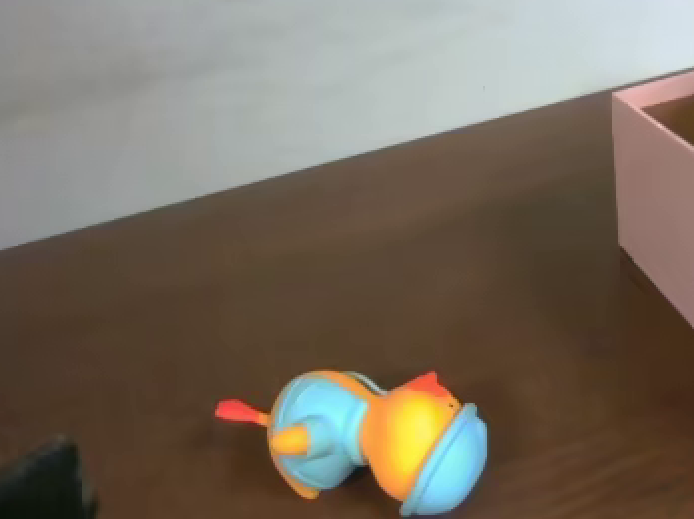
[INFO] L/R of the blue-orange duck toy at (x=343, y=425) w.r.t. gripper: left
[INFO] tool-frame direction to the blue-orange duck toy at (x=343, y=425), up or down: down
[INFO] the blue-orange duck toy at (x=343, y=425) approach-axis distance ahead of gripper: 14.4 cm
